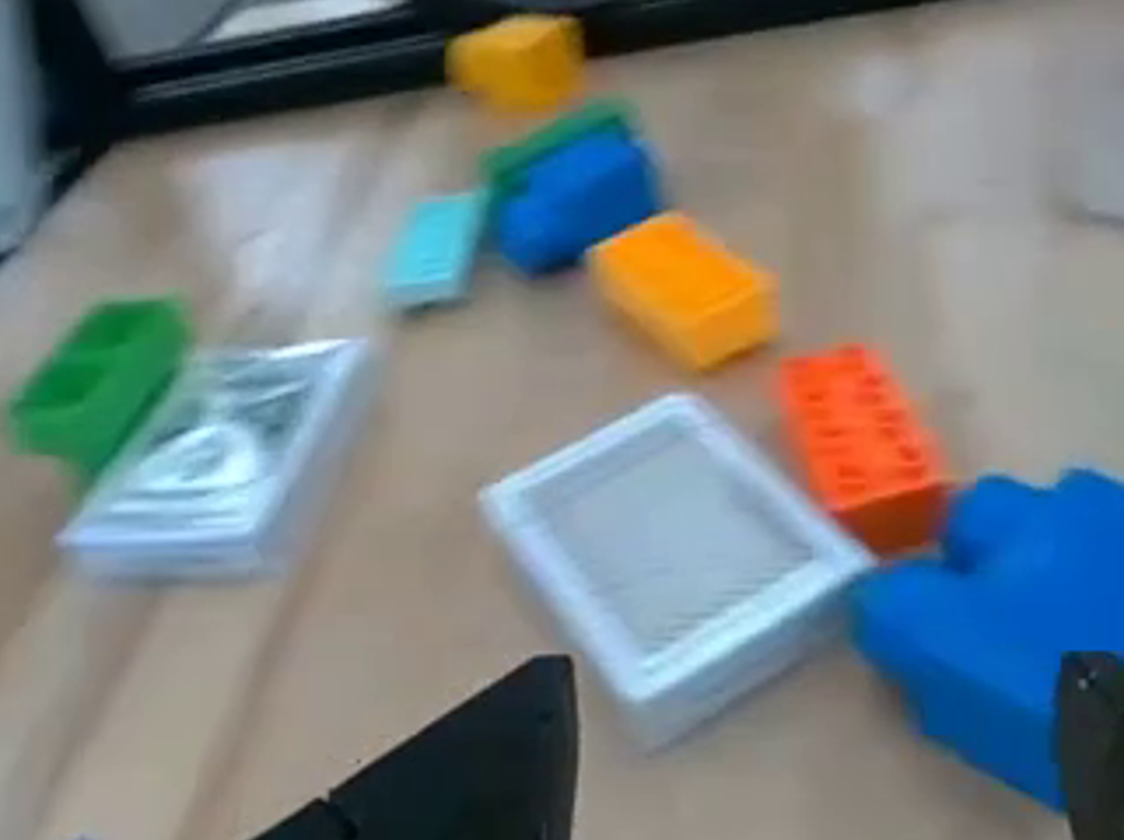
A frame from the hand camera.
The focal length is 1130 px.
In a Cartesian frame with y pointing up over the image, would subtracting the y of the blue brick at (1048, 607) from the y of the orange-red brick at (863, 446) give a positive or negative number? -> positive
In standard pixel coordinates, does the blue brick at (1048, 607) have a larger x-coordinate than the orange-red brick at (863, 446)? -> yes
